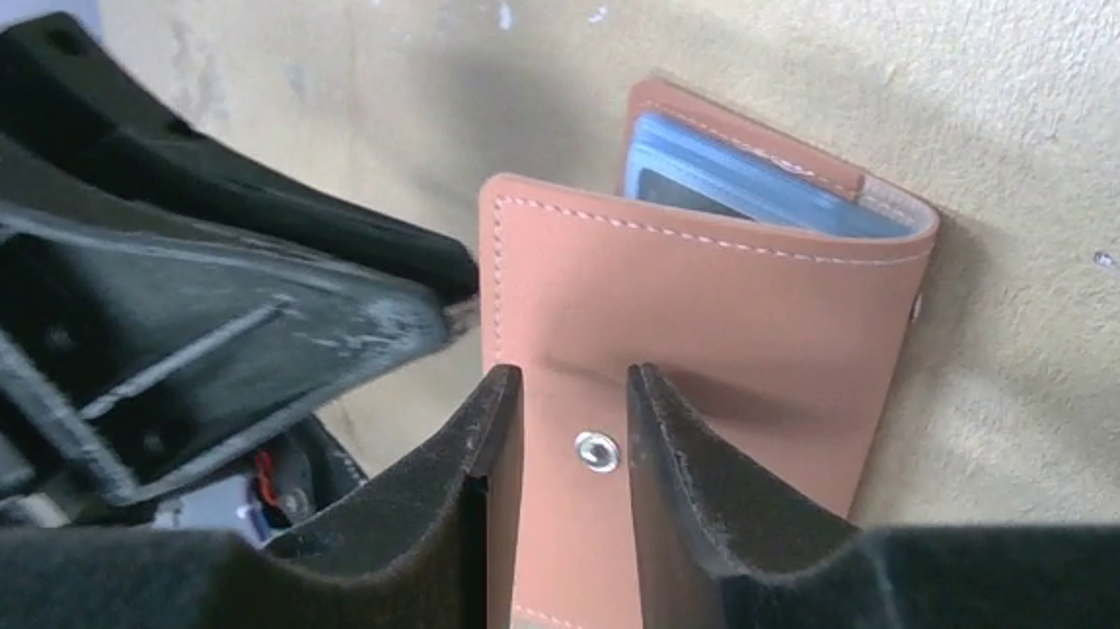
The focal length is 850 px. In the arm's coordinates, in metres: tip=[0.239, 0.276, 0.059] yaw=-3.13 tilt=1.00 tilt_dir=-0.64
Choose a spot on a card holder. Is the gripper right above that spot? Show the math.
Card holder: at (764, 308)
Going straight down, the gripper lands at: (607, 366)
Offset right in the image ≈ 0.023 m
Offset up in the image ≈ 0.016 m
Image right, in the arm's axes = (cos(yaw), sin(yaw)) = (cos(-3.13), sin(-3.13)) = (-1.000, -0.012)
Image up, in the arm's axes = (-sin(yaw), cos(yaw)) = (0.012, -1.000)
Move = offset right × image right + offset up × image up = 0.023 × (-1.000, -0.012) + 0.016 × (0.012, -1.000) = (-0.023, -0.016) m
Goal = tip + move = (0.239, 0.276) + (-0.023, -0.016) = (0.216, 0.260) m
Length of the move = √((-0.023)² + (-0.016)²) = 0.028 m
Lined up (within 0.02 m)? 0.028 ≥ 0.02, so no
